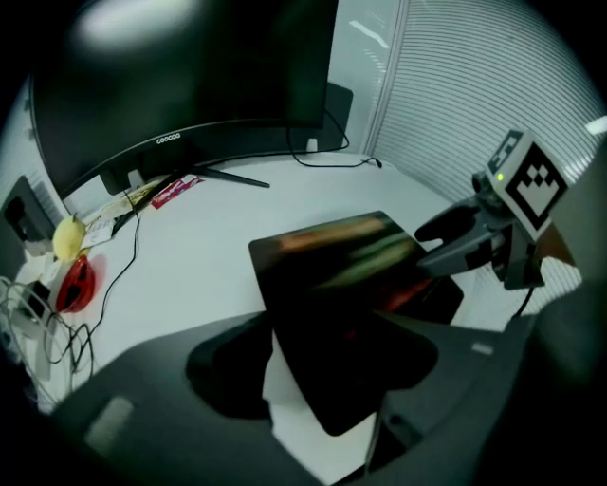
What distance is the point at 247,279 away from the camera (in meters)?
0.133

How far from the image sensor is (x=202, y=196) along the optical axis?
216 mm

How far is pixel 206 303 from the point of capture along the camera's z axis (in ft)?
0.357

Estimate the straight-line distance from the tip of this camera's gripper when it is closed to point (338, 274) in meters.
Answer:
0.051

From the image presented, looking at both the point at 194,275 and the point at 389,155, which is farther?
the point at 389,155

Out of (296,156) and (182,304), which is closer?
(182,304)

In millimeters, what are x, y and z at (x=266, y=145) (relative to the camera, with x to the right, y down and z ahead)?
(-120, -281, 362)

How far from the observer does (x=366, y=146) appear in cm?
58.7

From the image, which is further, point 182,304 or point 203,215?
point 203,215

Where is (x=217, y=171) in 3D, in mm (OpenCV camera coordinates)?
(-180, -143, 243)

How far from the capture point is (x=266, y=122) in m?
0.210

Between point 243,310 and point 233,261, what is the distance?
0.182 ft

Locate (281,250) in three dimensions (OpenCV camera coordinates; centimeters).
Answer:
(-3.0, 0.9, 16.3)

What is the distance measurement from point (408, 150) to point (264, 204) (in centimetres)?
62.9

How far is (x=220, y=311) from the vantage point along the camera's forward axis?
0.107 m

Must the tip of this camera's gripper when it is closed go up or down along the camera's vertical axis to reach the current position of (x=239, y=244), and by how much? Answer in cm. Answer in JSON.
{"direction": "up", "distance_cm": 5.1}

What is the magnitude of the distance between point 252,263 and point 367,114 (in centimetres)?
74.4

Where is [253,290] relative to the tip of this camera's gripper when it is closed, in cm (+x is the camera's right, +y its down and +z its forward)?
(-5.8, -0.7, 1.7)

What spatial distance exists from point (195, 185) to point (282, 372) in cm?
33.4

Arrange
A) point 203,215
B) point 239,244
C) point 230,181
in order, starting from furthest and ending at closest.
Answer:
point 230,181 > point 203,215 > point 239,244

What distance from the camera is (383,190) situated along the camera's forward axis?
0.323m

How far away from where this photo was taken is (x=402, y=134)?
17.47 inches

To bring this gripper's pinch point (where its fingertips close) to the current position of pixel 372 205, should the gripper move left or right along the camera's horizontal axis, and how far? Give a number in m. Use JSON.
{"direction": "right", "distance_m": 0.120}

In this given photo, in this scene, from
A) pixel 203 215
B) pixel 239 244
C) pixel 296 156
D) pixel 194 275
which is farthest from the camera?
pixel 296 156

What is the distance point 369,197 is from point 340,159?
0.856 feet

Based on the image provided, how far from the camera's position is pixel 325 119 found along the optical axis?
0.376 meters

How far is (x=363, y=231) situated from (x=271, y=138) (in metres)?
0.371
